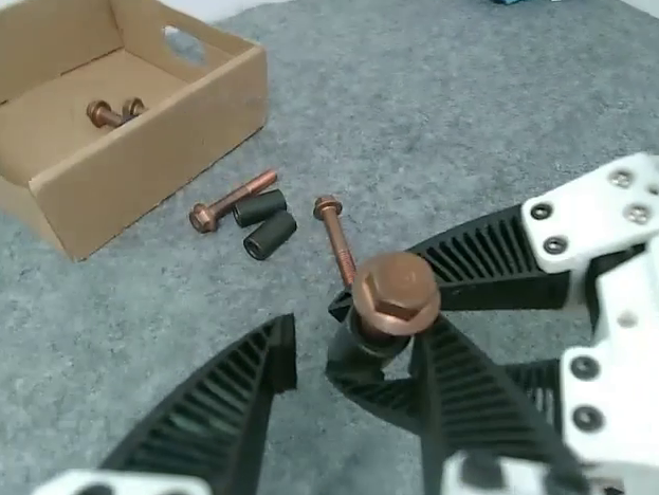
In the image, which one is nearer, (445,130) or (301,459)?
(301,459)

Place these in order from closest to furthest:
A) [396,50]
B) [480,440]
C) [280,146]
[480,440]
[280,146]
[396,50]

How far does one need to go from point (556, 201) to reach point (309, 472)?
7.03 inches

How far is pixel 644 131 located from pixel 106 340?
46.3 centimetres

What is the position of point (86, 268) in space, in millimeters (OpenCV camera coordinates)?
(-152, 13, 299)

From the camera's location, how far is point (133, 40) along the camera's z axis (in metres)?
0.431

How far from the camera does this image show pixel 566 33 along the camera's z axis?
1.744 ft

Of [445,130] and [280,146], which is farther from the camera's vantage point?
[445,130]

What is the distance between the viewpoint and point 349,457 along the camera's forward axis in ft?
0.790

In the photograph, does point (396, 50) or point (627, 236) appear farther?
point (396, 50)

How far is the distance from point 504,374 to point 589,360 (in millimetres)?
23

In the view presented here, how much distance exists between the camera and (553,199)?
126 millimetres

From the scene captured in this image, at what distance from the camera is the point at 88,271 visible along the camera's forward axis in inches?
11.72

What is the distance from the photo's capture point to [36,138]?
36.7 centimetres

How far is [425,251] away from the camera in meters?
0.147

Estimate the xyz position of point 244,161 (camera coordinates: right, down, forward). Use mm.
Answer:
(-65, -67, 369)

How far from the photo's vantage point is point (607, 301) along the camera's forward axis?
105mm

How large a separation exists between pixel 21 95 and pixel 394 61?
0.333 metres

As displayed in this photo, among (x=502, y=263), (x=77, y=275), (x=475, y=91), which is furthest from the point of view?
(x=475, y=91)

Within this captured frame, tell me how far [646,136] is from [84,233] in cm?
45.8

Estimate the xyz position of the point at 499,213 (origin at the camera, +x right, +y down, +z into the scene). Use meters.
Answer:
(0.049, -0.010, 0.138)

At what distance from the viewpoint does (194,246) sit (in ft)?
1.033

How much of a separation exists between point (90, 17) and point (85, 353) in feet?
1.009
